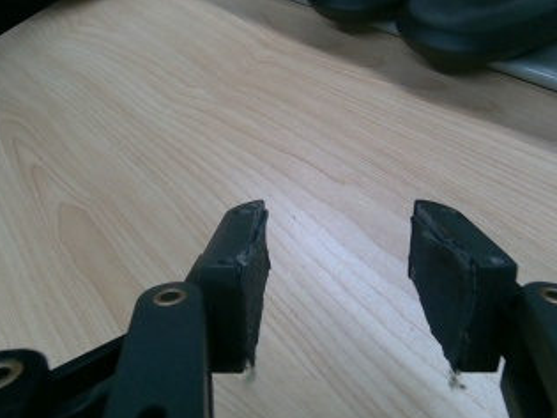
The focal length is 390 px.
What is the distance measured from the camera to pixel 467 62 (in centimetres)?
21.2

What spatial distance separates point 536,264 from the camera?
162 mm

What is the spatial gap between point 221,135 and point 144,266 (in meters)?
0.101

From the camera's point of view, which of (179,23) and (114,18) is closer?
(179,23)

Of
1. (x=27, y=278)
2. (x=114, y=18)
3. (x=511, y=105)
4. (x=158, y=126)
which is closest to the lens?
(x=511, y=105)

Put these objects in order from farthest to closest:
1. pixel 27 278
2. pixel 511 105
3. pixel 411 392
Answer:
pixel 27 278 → pixel 511 105 → pixel 411 392

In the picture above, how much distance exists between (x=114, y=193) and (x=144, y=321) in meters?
0.221

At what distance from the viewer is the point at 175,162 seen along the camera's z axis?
265 millimetres

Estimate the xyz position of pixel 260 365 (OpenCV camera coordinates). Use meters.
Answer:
(-0.008, 0.071, 0.175)

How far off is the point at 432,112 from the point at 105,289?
0.217m

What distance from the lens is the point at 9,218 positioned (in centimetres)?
28.1

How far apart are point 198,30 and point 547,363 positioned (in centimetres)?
36.9

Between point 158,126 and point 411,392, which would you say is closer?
point 411,392

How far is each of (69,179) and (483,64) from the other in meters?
0.284

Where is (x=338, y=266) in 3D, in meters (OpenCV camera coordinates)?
(0.030, 0.029, 0.190)

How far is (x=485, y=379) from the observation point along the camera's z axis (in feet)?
0.476

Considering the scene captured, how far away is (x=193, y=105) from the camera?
0.969 ft

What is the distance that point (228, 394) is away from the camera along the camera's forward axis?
0.565 feet

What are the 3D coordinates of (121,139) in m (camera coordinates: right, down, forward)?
(-0.117, -0.052, 0.297)

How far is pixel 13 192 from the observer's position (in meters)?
0.297

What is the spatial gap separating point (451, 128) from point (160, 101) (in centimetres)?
21.7

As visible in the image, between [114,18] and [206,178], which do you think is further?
[114,18]

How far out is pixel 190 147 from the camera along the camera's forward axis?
10.61 inches
